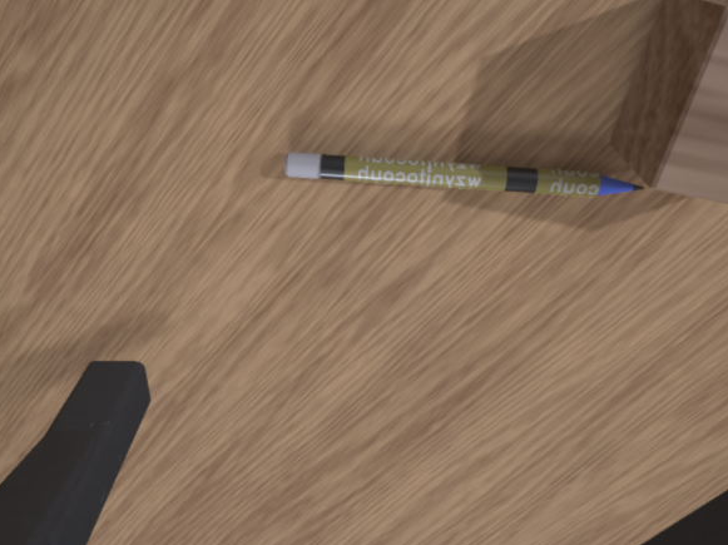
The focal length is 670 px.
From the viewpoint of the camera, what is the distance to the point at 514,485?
0.286 metres

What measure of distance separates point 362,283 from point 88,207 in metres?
0.100

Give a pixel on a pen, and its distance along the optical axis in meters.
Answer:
[452, 174], 0.214 meters

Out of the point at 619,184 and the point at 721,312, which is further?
the point at 721,312

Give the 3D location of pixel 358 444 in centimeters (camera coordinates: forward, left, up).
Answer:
(27.9, 0.2, -7.1)

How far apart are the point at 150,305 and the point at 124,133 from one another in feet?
0.216

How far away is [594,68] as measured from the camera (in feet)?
0.671

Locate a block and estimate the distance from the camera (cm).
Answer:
(701, 104), 16.7 cm

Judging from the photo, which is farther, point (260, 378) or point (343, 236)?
point (260, 378)

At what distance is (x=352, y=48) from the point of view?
0.205 metres

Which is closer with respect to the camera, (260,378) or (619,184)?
(619,184)

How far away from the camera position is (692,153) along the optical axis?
173mm

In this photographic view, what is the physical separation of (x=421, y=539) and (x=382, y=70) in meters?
0.208

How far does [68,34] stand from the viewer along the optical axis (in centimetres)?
20.7

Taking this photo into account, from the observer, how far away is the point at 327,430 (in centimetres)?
27.7

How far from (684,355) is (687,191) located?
0.319 feet

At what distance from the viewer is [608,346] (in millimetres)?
251

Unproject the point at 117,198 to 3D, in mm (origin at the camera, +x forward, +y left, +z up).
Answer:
(232, 85, 26)

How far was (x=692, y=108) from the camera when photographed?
167mm
